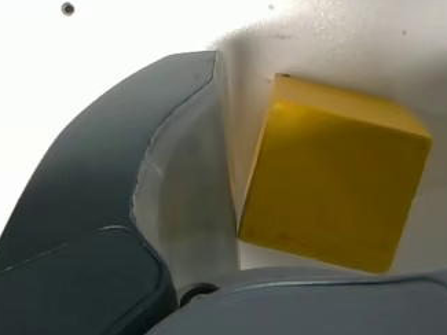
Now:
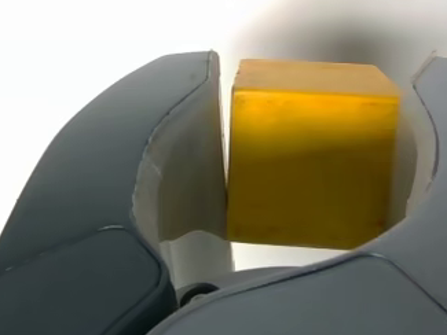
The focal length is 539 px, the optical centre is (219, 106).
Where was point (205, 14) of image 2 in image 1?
out of view
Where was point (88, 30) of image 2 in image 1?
out of view
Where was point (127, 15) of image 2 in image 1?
out of view
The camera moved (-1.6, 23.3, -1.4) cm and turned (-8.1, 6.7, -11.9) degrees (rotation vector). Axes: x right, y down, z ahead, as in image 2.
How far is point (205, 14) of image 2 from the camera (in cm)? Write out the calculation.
Same point in image 1: out of view, so can't triangulate
Depth by eye ≈ 26.2 cm
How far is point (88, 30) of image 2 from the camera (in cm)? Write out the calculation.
Same point in image 1: out of view, so can't triangulate
Depth by eye ≈ 26.9 cm
